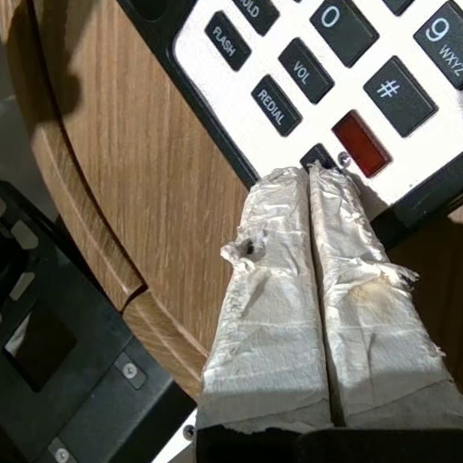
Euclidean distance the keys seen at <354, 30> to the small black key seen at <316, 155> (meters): 0.03
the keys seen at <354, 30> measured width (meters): 0.01
